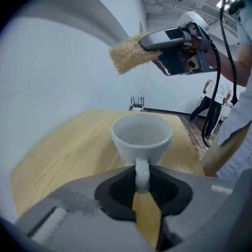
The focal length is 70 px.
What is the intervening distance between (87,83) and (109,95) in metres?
0.33

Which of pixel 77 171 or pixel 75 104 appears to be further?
pixel 75 104

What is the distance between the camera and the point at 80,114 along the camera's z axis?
0.46 meters

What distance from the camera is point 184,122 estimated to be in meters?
1.42

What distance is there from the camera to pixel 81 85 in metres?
0.46

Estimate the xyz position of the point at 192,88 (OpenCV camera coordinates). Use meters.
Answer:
(1.767, -1.062, 1.407)

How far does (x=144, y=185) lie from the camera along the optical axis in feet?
0.25

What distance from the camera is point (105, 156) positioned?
175 mm

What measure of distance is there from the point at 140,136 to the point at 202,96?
2587 millimetres

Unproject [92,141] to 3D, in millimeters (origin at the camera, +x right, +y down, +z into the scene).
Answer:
(-103, 47, 224)

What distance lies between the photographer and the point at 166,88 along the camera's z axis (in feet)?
5.61

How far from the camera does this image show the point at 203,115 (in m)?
1.48

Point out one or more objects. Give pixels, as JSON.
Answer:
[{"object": "scrubber", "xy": [127, 52]}]

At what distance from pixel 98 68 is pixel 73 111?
0.42 m

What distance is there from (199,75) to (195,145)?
191.2 centimetres

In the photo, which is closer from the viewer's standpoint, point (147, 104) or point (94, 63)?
point (94, 63)

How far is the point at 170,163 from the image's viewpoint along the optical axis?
136 mm

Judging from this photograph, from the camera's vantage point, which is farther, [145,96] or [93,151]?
[145,96]
